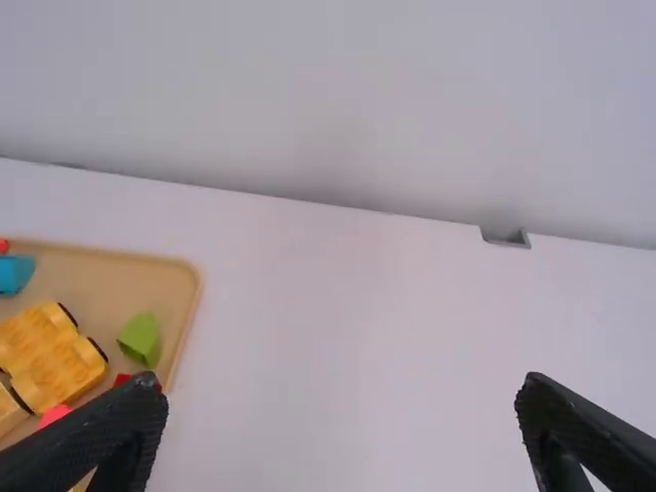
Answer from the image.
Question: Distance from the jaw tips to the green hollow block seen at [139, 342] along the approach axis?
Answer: 19.1 cm.

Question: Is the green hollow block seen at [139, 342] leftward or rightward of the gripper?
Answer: Left.

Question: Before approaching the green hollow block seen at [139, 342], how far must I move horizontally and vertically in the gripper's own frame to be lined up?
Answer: Left by 16.3 cm / down by 14.1 cm.

